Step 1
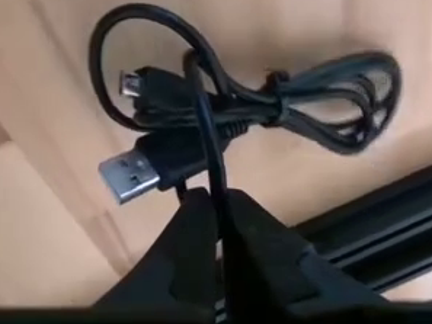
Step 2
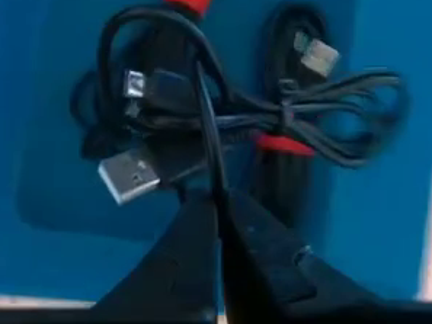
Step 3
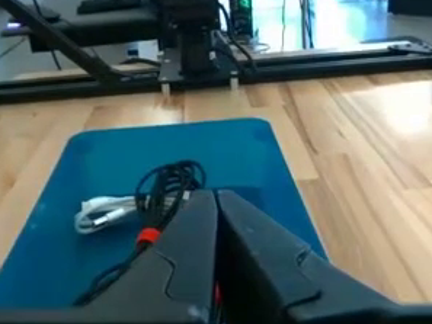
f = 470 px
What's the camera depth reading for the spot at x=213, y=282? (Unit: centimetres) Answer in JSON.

{"estimate_cm": 6.8}

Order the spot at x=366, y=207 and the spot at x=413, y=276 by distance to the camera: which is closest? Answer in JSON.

{"estimate": "spot at x=413, y=276"}

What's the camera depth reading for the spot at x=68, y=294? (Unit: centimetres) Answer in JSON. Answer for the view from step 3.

{"estimate_cm": 34.0}

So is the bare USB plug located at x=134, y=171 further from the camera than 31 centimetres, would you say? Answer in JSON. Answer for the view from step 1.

{"estimate": false}

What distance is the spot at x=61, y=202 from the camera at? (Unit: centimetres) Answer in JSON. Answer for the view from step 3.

{"estimate_cm": 37.4}

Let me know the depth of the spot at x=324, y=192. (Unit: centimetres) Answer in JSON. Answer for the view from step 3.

{"estimate_cm": 45.4}

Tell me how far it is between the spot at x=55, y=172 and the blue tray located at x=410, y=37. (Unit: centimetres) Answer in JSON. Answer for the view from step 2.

{"estimate_cm": 17.9}

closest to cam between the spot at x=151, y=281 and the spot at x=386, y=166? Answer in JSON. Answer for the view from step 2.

{"estimate": "spot at x=151, y=281"}

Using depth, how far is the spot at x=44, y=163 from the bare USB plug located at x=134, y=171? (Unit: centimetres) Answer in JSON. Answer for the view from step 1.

{"estimate_cm": 3.9}

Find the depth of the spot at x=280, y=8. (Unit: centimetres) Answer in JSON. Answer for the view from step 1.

{"estimate_cm": 15.0}

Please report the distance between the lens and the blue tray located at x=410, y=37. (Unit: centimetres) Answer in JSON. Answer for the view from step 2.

{"estimate_cm": 22.2}

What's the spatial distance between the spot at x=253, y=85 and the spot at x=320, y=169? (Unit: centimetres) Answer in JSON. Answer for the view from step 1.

{"estimate_cm": 6.7}

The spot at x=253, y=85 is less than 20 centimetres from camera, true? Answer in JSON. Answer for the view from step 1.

{"estimate": true}

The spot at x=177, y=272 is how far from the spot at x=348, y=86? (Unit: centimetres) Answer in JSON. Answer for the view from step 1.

{"estimate_cm": 12.7}

